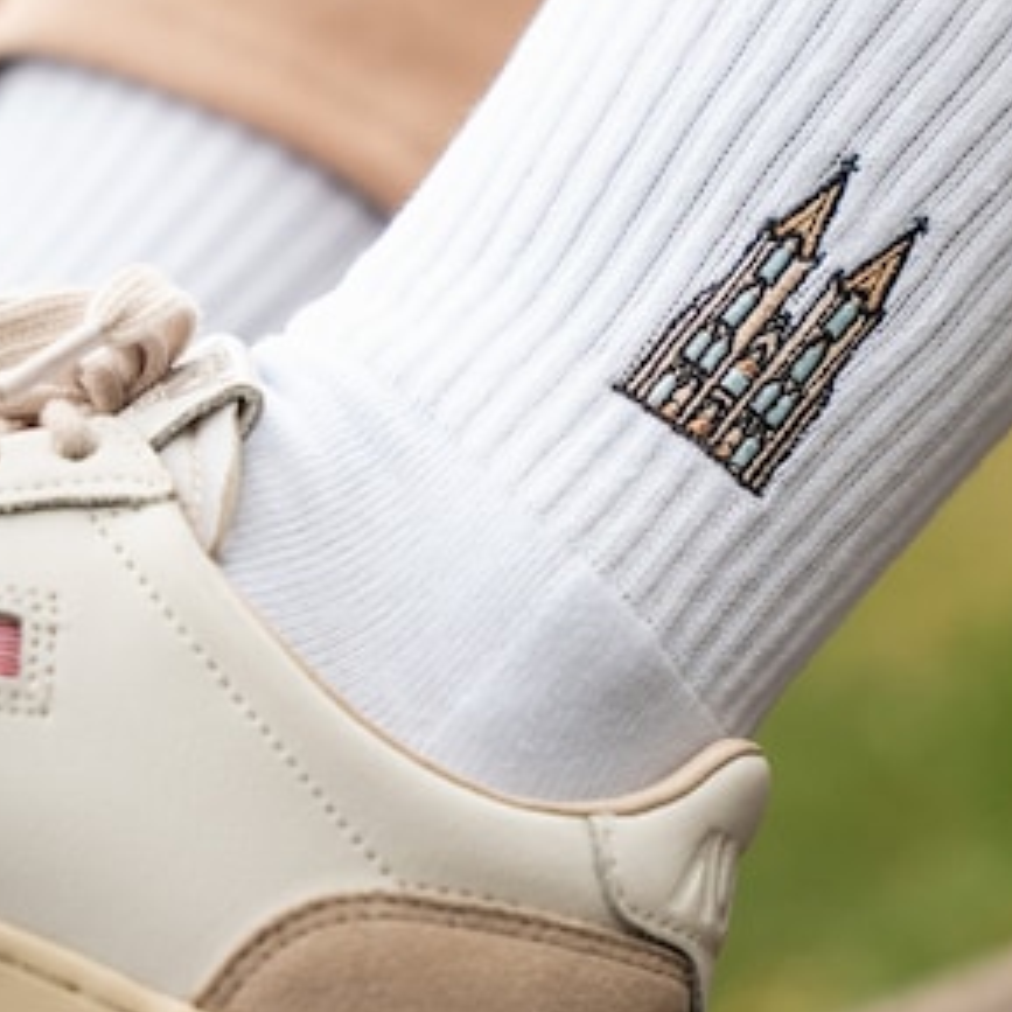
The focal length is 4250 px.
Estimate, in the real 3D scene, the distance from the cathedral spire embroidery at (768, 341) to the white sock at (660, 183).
30 mm.
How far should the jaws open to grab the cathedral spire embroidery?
25 mm.
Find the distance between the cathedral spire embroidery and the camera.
651 mm.
